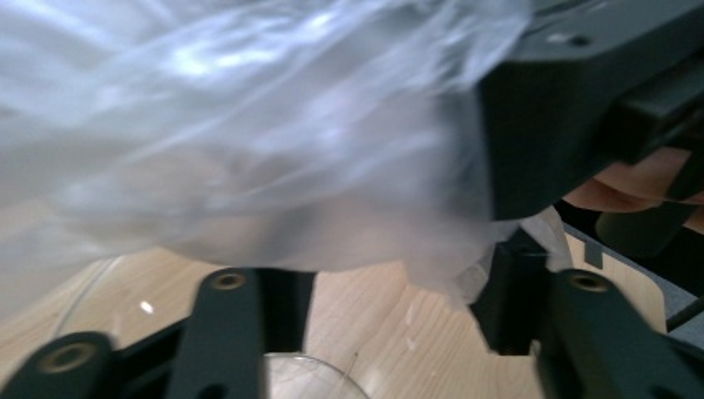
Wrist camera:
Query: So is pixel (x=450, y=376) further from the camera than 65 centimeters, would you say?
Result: no
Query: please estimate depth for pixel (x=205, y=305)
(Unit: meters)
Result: about 0.062 meters
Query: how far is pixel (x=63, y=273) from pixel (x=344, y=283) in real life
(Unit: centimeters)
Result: about 22.9 centimeters
